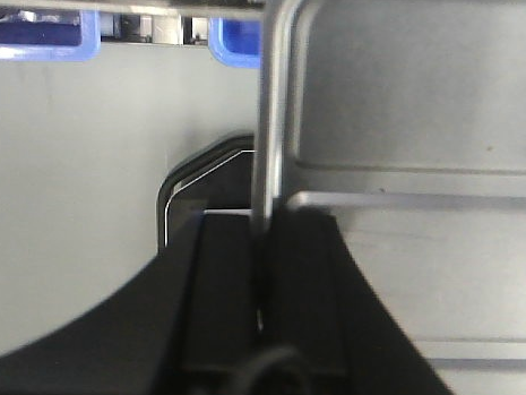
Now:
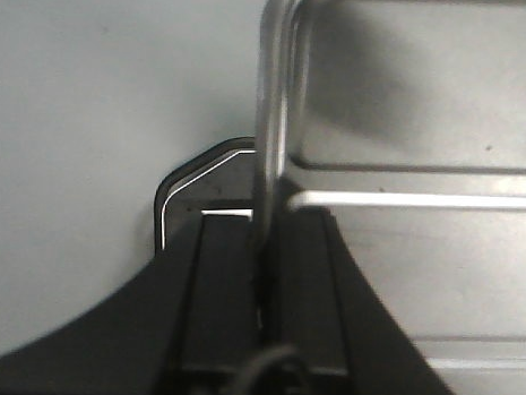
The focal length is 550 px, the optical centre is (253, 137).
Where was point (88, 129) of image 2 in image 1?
[90, 129]
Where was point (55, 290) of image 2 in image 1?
[56, 293]
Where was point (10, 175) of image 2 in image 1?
[10, 177]
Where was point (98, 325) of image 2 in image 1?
on the gripper
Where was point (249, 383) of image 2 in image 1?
on the gripper
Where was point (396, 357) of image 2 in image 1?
on the gripper
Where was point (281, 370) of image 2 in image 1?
on the gripper
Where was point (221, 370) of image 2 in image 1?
on the gripper
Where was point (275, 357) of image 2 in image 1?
on the gripper
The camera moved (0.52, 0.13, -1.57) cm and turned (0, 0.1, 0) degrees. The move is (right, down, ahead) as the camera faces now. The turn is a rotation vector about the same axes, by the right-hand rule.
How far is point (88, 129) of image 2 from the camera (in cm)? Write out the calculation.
Same point in image 1: (90, 129)
Lens distortion: small
With the camera's turn undone = (90, 129) rotated by (0, -0.1, 0) degrees = (89, 129)
Disparity in x = 89 - 88 = 1 px, too small to triangulate
Estimated depth ≈ 92.6 cm
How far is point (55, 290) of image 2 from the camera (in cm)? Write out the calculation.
Same point in image 1: (56, 293)
Lens distortion: small
With the camera's turn undone = (56, 293) rotated by (0, -0.1, 0) degrees = (55, 293)
Disparity in y = 293 - 290 = 3 px, too small to triangulate
Estimated depth ≈ 92.6 cm
